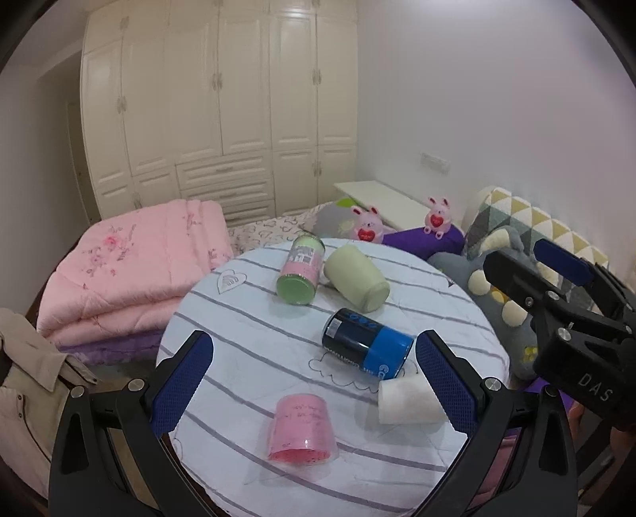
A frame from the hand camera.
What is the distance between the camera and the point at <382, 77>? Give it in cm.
That's 142.3 centimetres.
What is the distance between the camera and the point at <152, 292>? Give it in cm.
That's 70.5 centimetres.
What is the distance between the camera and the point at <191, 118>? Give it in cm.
That's 144.7 centimetres.
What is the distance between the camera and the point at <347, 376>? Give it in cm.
That's 29.3 centimetres.
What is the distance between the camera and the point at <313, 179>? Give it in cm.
That's 209.9 centimetres.
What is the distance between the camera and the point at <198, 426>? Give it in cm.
That's 22.1 centimetres.
